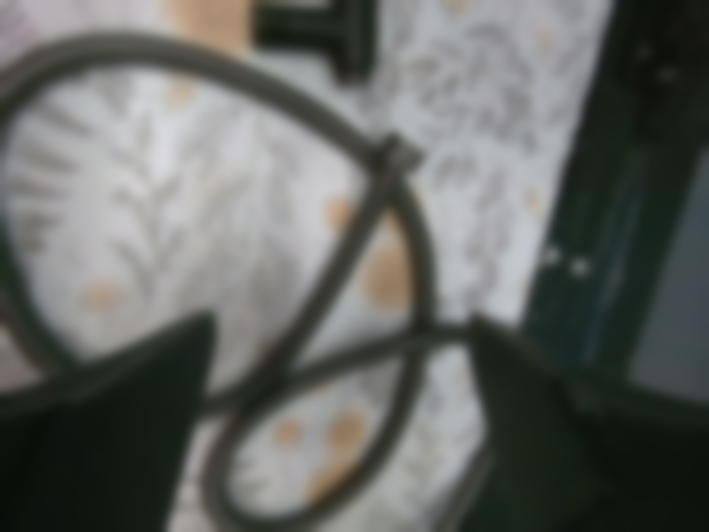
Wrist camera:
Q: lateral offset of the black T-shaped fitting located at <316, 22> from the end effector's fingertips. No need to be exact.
Left by 13 mm
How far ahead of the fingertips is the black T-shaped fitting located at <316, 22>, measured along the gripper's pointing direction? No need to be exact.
137 mm
